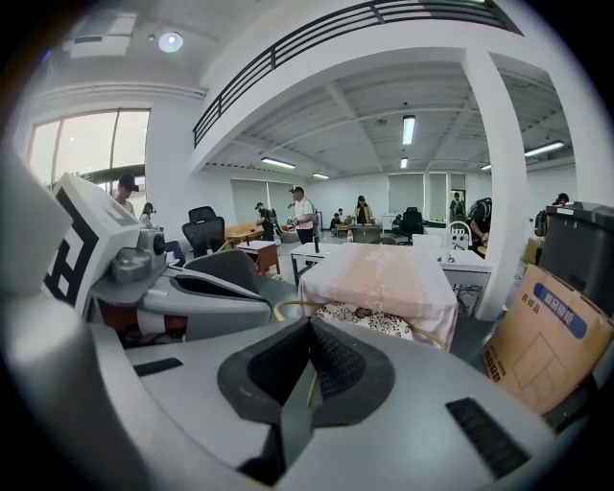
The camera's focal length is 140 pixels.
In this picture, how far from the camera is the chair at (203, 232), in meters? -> That's 1.476m.
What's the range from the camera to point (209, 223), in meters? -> Somewhere near 1.478m.
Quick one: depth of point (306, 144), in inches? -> I'd say 120.5in.
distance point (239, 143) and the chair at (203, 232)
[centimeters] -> 195.8cm or so.
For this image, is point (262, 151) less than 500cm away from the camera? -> Yes
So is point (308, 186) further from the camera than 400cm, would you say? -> Yes
